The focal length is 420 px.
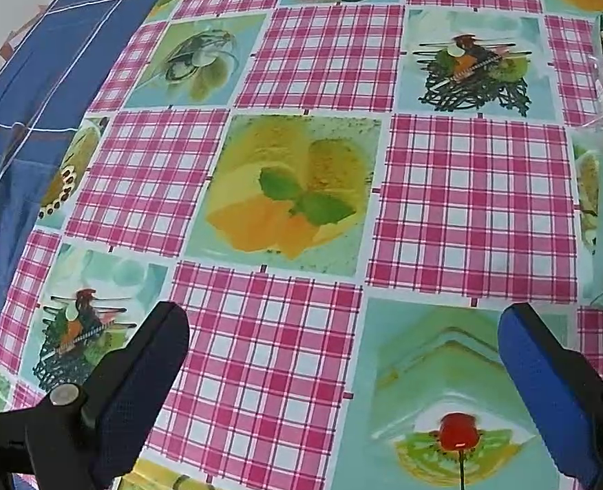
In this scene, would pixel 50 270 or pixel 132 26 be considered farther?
pixel 132 26

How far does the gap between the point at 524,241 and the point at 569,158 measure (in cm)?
6.9

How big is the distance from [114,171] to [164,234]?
3.47 inches

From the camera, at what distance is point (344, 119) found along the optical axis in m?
0.28

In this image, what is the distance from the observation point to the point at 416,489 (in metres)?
0.18

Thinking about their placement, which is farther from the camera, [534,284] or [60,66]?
[60,66]

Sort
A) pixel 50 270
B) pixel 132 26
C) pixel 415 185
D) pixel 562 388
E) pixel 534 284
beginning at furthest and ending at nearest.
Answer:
pixel 132 26, pixel 50 270, pixel 415 185, pixel 534 284, pixel 562 388

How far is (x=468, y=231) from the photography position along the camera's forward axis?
0.23 meters

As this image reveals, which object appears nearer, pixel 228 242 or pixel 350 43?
pixel 228 242

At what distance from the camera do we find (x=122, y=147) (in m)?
0.33

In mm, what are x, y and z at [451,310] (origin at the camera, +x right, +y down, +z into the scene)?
(79, 37, 216)

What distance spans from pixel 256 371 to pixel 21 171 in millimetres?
323

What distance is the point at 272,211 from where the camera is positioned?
0.881 feet

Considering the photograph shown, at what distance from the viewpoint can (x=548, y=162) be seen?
232mm

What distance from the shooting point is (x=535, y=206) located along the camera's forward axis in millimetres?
225

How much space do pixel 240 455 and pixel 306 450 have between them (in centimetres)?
3.7

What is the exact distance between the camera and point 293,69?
0.32m

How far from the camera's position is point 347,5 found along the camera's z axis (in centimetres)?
32.9

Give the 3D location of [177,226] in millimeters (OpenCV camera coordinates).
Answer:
(-85, -12, 282)

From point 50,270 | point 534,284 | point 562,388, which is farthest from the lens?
point 50,270

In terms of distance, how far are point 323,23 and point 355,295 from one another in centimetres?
23.9

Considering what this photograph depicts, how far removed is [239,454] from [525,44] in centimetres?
34.7

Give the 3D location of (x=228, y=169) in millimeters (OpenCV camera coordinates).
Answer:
(-51, -52, 291)
